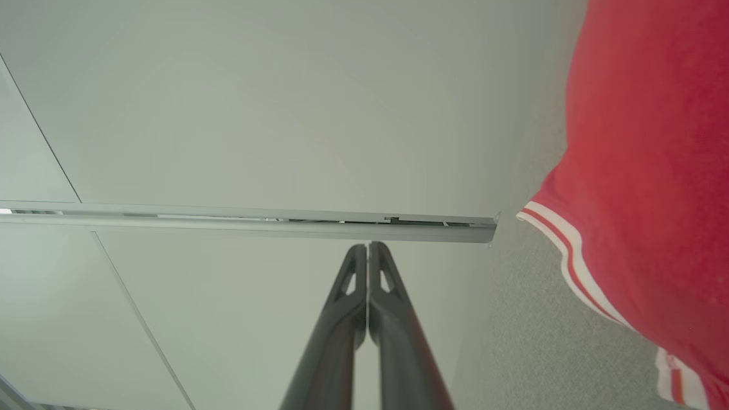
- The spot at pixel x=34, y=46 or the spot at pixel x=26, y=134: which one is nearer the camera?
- the spot at pixel x=34, y=46
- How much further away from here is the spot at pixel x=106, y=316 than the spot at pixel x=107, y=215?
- 136 mm
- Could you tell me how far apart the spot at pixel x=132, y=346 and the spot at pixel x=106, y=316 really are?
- 125 mm
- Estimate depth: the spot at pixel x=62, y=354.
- 1001 mm
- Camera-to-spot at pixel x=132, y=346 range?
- 942 mm
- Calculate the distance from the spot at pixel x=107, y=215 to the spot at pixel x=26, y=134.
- 250 mm
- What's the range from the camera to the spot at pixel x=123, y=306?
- 868 mm
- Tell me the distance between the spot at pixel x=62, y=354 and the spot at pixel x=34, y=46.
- 958 mm
